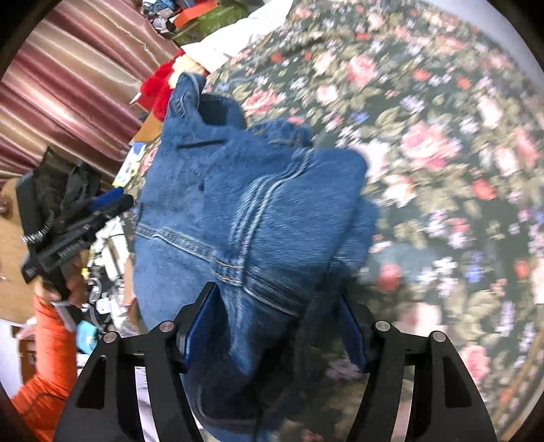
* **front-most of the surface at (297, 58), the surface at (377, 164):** the surface at (377, 164)
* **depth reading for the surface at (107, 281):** 22.1 inches
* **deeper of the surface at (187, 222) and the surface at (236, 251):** the surface at (187, 222)
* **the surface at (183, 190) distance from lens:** 7.3 inches
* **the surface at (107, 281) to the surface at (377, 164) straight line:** 33.0 inches
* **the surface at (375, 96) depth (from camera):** 8.3 inches
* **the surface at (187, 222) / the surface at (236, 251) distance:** 3.6 inches
